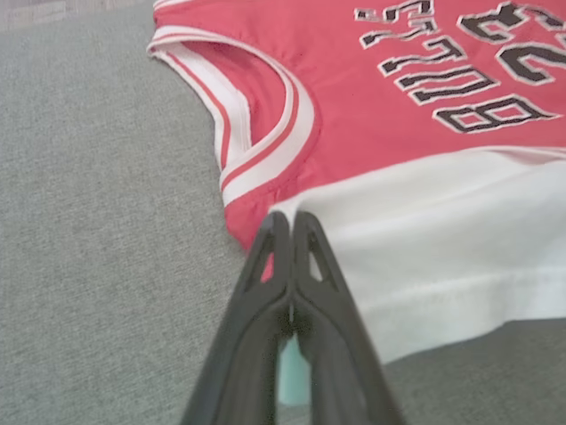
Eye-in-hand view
how much further back is point (196, 174) compared to point (74, 380)
By about 5.7 cm.

the depth at point (141, 155)?
It's roughly 23.3 cm from the lens.

I want to know how far point (200, 118) is from the camera.
Estimated at 25.0 cm.

If I'm looking through this camera, how far away is point (16, 403)?
Point (16, 403) sits about 16.3 cm away.

Next: point (388, 23) or point (43, 383), which is closer to the camera?
I'd say point (43, 383).

